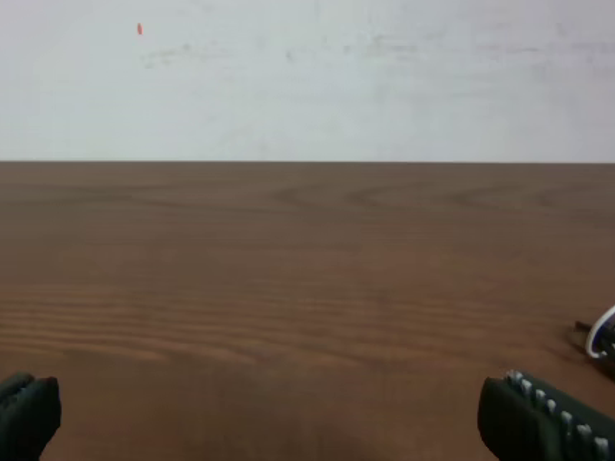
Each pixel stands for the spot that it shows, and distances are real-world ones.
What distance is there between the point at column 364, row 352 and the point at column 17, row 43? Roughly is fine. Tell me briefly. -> Approximately 549 mm.
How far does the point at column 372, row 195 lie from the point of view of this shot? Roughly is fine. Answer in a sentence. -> I'd estimate 540 mm.
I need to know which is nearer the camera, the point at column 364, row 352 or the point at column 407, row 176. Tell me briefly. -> Going with the point at column 364, row 352.
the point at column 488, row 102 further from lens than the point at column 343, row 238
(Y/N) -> Y
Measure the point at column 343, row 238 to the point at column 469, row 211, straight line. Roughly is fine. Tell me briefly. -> Close to 148 mm.
